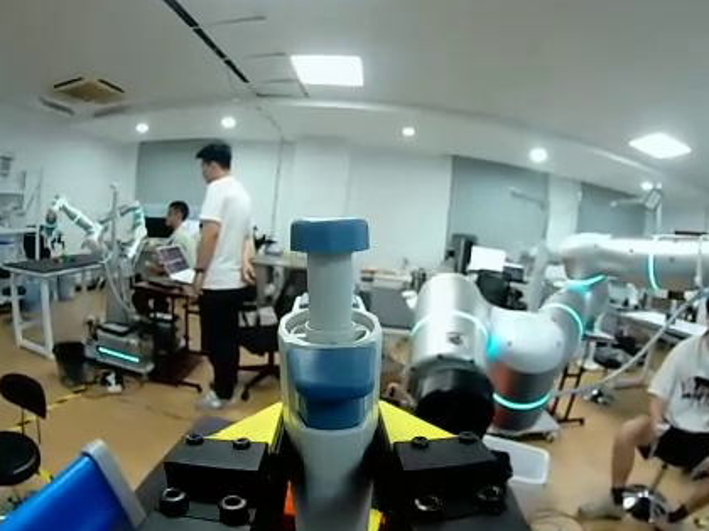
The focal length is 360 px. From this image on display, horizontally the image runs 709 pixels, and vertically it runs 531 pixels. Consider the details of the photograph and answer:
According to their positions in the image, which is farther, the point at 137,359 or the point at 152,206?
the point at 152,206

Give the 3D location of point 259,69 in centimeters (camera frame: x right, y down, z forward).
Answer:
(-85.4, -183.1, 289.5)

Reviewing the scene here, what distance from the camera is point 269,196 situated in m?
5.373

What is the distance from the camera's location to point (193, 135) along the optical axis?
16.506ft

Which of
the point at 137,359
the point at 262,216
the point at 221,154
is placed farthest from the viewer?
the point at 262,216

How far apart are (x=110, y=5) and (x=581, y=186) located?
6.624 metres

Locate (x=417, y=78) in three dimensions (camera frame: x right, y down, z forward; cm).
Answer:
(59.5, -168.5, 289.1)

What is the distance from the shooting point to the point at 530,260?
2.382 meters

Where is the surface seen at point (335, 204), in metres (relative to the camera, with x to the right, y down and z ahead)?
(-0.277, -0.886, 5.183)

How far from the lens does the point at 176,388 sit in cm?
222.0

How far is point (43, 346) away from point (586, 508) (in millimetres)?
4165

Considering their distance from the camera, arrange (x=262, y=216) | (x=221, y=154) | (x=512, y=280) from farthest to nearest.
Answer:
(x=262, y=216) > (x=512, y=280) > (x=221, y=154)

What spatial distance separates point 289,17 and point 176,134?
12.309 ft

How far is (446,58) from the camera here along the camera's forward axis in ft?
7.908

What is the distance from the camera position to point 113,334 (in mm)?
2184

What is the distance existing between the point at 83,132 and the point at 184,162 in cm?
184.3

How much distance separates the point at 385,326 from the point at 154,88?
3.477 meters

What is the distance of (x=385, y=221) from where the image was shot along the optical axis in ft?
17.548

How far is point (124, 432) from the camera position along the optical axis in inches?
61.54

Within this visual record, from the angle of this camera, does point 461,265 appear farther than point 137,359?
Yes

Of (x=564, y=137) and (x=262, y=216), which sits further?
(x=262, y=216)

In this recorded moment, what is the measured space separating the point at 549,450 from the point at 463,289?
2155mm

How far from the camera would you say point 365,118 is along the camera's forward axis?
4009 millimetres
